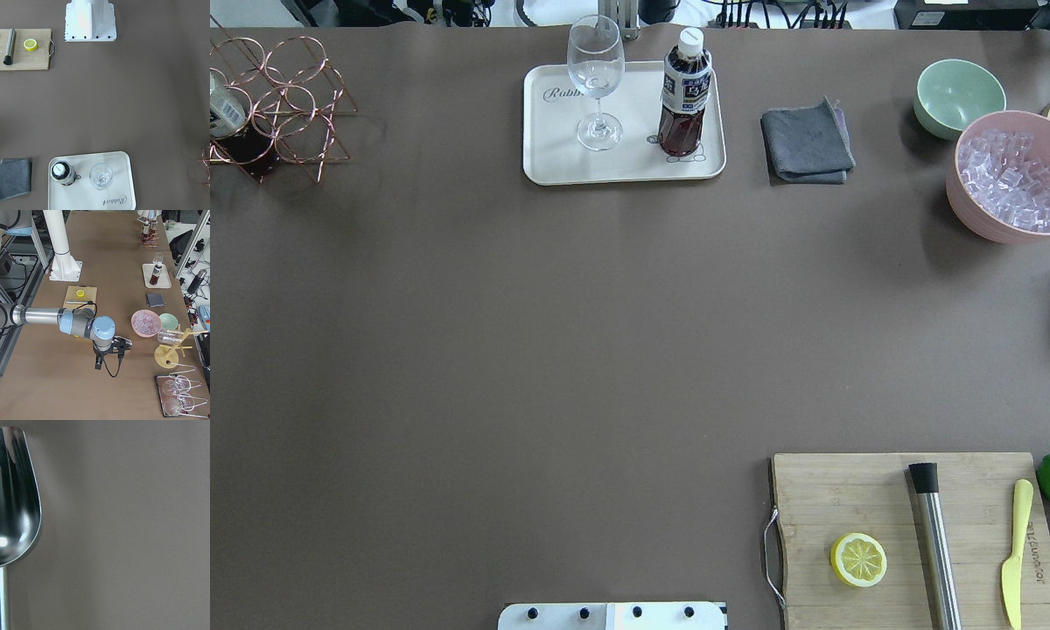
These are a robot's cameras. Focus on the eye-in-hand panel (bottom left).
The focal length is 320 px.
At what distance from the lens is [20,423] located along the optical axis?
362 mm

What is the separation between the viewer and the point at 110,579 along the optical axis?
1.175 feet

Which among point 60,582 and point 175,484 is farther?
point 60,582

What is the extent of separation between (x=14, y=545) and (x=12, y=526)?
1.9 cm

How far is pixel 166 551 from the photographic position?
1.139ft

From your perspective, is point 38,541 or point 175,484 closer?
point 175,484

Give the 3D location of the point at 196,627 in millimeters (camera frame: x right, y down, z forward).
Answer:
(100, 113, 347)

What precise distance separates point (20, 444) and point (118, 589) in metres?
0.18

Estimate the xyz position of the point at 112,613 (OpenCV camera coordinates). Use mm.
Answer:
(9, 97, 360)

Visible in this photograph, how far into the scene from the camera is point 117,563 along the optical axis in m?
0.36

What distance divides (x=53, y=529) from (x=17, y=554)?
49 mm

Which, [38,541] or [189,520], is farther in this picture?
[38,541]

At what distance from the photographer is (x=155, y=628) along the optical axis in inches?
13.95

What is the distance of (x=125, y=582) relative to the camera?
0.36m

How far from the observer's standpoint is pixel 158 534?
347mm

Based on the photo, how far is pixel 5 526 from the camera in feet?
1.13

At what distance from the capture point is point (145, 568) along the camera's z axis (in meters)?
0.35

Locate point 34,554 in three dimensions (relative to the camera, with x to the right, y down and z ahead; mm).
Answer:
(-76, 32, 369)

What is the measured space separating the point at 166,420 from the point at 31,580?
22.7 cm

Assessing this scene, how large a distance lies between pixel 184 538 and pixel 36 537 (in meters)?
0.15

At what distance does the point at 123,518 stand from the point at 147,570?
0.206 ft
